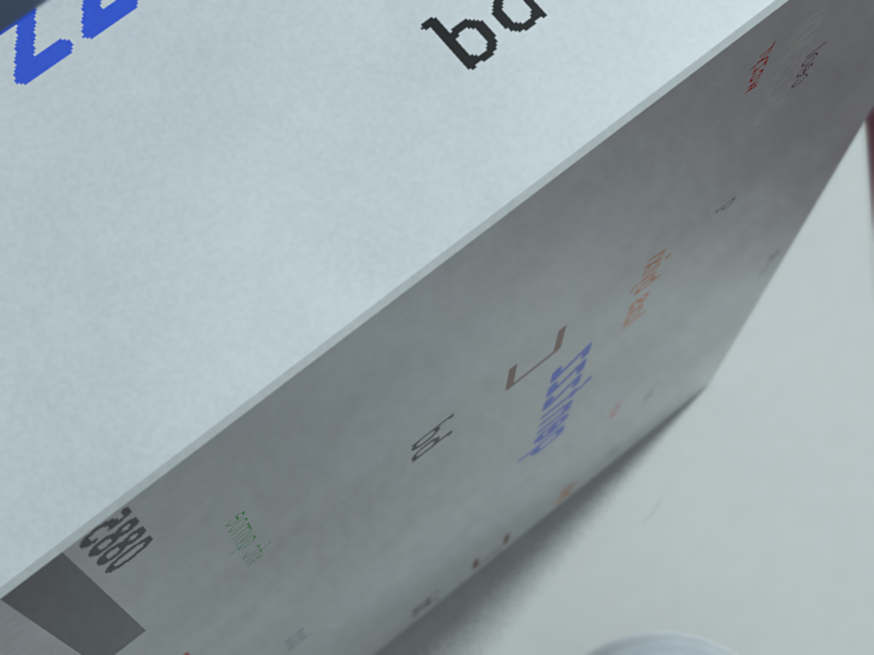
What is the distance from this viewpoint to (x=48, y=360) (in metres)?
0.200

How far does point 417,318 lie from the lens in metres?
0.217

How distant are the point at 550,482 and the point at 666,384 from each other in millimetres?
37

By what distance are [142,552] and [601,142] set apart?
75 mm

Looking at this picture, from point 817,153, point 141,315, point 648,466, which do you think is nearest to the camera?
point 141,315

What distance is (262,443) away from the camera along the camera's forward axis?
21.5 centimetres

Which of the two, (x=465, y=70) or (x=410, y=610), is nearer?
(x=465, y=70)

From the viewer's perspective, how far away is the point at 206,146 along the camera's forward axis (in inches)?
8.18

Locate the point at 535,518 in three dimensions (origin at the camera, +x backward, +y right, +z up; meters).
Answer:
(-0.465, 0.026, -0.050)

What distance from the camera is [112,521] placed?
198 mm

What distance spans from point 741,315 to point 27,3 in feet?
0.718

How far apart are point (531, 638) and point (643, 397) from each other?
0.279 ft

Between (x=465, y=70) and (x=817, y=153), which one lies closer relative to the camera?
(x=465, y=70)

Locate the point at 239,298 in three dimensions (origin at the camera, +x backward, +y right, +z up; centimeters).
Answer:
(-20.2, -2.3, 0.3)

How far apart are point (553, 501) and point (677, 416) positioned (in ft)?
0.154

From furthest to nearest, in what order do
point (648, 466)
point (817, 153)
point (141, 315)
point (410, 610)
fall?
point (648, 466)
point (410, 610)
point (817, 153)
point (141, 315)

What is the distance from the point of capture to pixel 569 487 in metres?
0.461

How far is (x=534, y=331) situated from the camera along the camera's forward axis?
27.1 centimetres

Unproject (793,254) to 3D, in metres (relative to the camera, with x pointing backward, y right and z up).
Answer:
(-0.500, 0.101, 0.021)

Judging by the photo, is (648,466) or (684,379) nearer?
(684,379)

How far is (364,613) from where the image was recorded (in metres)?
0.391

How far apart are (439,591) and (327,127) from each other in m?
0.260

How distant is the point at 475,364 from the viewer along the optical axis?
0.261m
